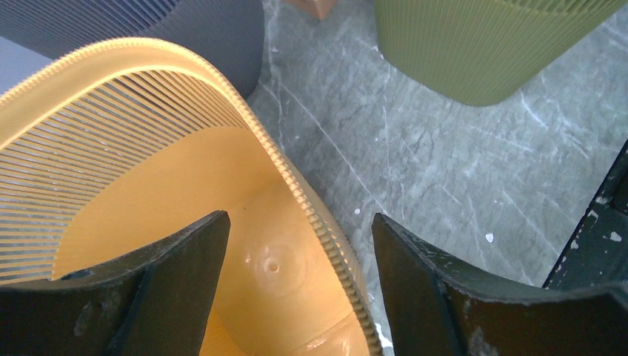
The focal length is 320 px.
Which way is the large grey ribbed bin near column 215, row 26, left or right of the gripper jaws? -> left
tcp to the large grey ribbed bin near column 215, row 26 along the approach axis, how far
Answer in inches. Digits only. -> 9.9
